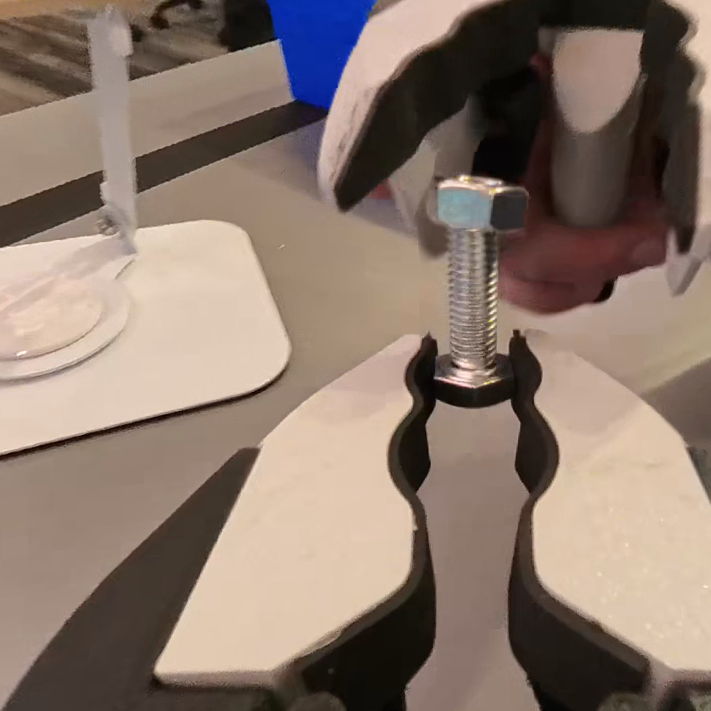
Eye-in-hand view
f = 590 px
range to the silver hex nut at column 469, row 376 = 4.6 inches.
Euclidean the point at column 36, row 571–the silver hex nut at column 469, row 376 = 7.9 inches.
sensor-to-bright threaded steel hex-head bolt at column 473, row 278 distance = 4.3 inches.
